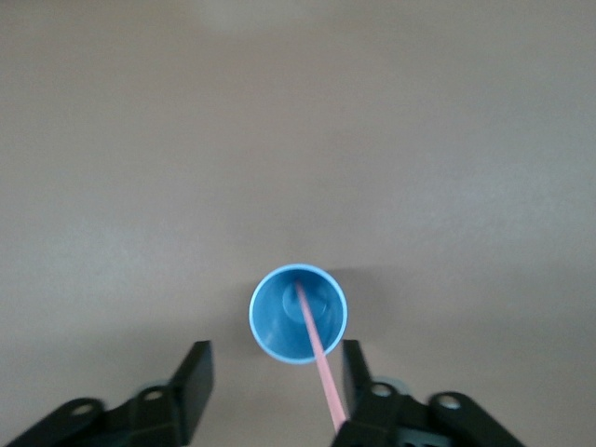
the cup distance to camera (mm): 352
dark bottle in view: No.
